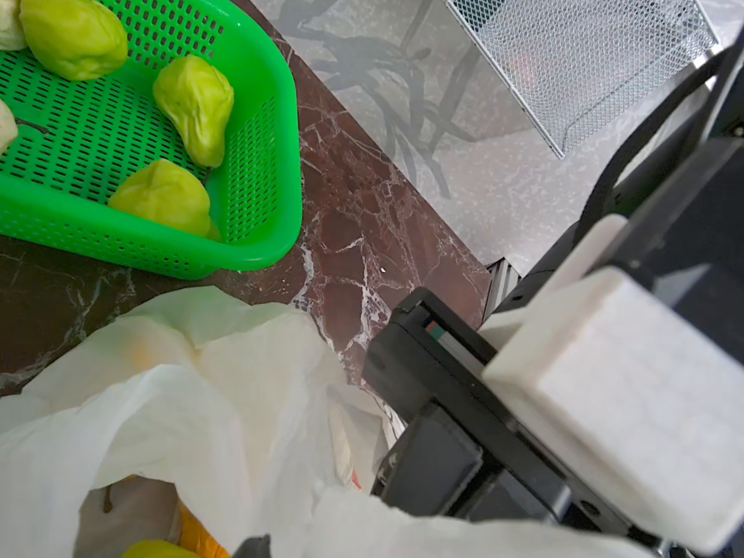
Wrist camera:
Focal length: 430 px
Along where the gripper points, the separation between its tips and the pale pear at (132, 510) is 133 mm.
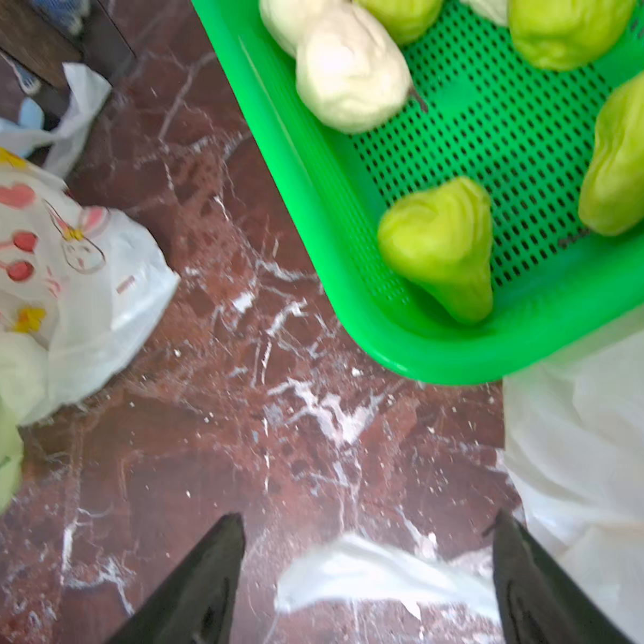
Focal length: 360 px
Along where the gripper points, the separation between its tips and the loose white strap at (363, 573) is 92 mm.
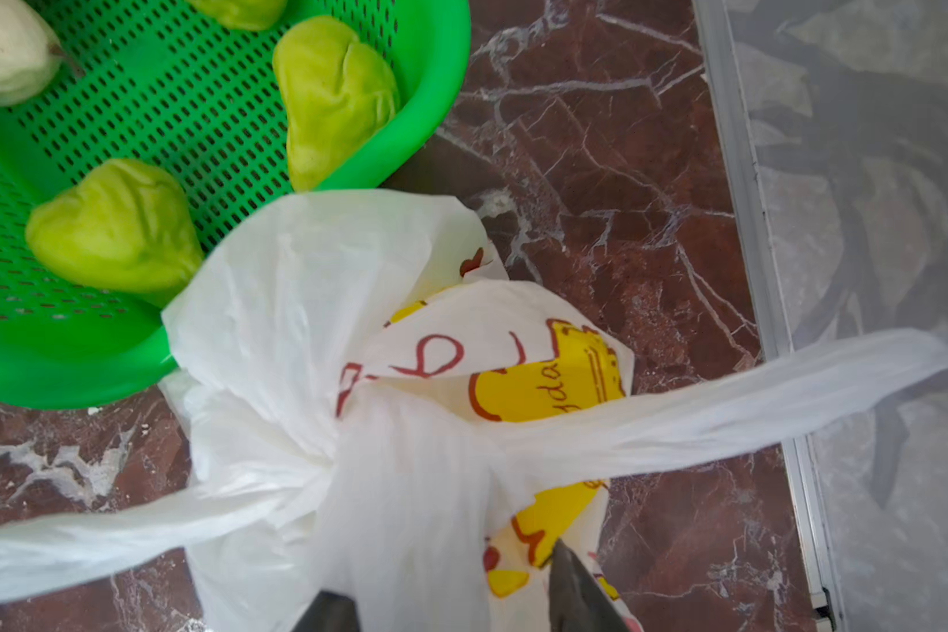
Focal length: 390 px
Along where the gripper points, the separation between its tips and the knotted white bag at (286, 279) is 35 mm.
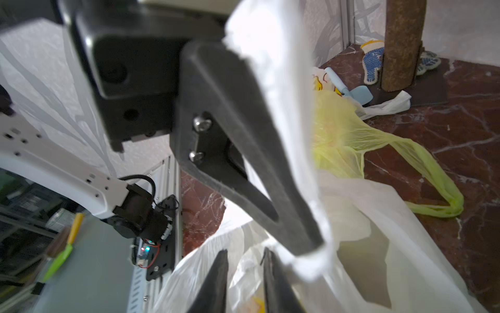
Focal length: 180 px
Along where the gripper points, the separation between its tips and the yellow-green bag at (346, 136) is 230 mm.
